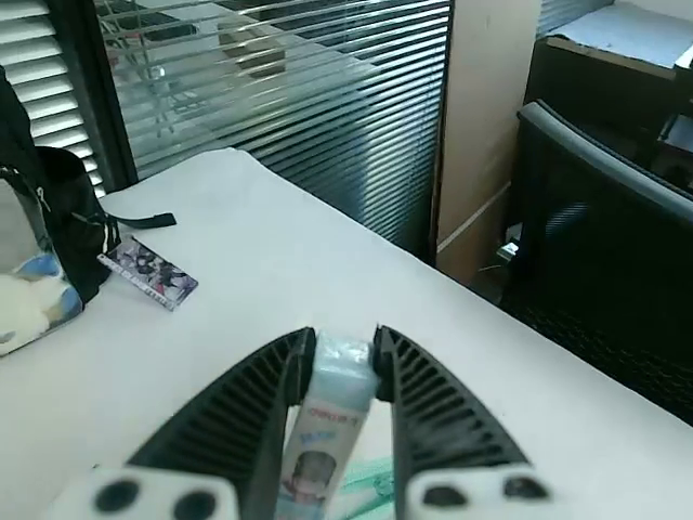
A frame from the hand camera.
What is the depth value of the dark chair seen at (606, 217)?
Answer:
541 millimetres
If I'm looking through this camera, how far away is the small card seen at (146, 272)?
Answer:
551 millimetres
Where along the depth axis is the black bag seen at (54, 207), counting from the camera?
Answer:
473 millimetres
